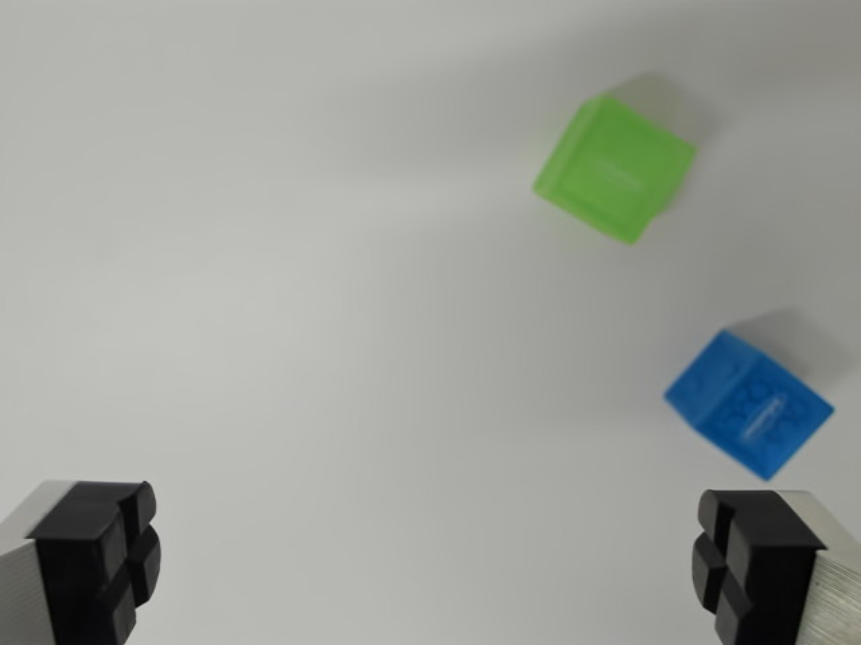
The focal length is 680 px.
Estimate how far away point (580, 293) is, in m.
0.40
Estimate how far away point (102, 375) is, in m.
0.42
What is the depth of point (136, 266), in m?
0.41
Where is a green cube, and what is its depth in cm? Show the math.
Pixel: (615, 169)
Opposite edges: (562, 137), (670, 202)
Apparent size = √((670 − 562)² + (202 − 137)²) = 126 px
Actual size ≈ 6.8 cm
Depth = focal length × actual size / apparent size = 680 × 6.8 / 126 = 36.7 cm
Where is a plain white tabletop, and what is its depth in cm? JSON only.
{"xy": [296, 294], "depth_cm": 40.9}
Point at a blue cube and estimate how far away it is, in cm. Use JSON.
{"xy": [750, 403], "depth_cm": 36.6}
